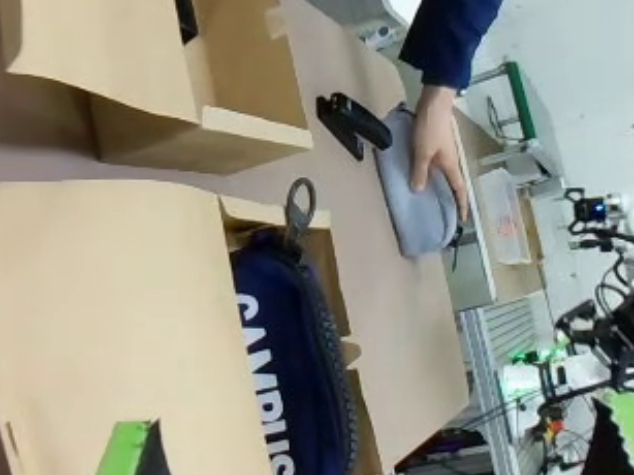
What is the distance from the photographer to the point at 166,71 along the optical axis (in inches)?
17.52

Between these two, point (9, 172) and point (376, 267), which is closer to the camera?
point (9, 172)

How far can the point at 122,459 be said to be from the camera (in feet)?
0.398

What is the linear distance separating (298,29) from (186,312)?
1.862ft

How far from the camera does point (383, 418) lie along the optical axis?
0.867 meters

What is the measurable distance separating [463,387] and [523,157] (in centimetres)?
148.3

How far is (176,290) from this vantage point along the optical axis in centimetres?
41.5

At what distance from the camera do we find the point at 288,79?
25.31 inches

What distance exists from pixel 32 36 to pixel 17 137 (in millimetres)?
142

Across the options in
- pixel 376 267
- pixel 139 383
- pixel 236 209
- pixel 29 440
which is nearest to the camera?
pixel 29 440

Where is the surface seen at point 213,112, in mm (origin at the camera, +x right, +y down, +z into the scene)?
(-69, -83, 489)

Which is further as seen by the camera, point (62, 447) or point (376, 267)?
point (376, 267)

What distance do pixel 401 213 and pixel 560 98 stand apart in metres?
2.681

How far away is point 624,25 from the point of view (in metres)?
3.337

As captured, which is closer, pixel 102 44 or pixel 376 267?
pixel 102 44

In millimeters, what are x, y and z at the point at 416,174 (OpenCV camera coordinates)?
(145, -93, 1091)

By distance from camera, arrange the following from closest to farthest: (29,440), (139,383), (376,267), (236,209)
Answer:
(29,440)
(139,383)
(236,209)
(376,267)

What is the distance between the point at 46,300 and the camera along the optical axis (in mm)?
324

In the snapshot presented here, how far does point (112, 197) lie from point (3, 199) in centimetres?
7.5

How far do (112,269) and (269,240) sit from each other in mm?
213

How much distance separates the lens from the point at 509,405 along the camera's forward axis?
6.785 feet

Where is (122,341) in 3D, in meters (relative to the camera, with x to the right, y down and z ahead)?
(-0.097, 0.052, 0.363)

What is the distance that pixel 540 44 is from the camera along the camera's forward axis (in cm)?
349.5
